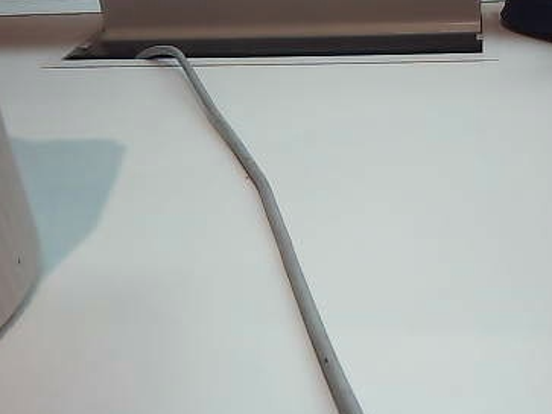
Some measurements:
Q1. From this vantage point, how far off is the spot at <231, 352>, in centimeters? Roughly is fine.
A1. 30 centimeters

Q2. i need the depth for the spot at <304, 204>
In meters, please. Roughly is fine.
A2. 0.39 meters

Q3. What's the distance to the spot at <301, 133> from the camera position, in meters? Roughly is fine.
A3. 0.47 meters

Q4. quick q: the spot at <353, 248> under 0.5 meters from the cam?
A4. Yes

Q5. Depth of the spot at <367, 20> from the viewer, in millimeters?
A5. 665 millimeters

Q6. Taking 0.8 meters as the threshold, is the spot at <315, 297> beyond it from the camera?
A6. No

